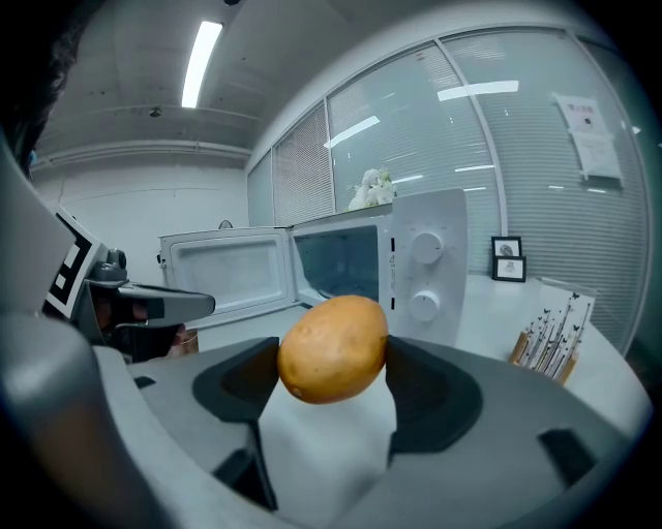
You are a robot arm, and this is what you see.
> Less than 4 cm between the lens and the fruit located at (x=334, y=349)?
No.
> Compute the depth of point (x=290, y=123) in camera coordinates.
Roughly 148.3 cm.
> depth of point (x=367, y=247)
Depth: 59.3 cm.
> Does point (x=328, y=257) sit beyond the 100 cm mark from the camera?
No.
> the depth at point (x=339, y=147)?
Approximately 110.0 cm.
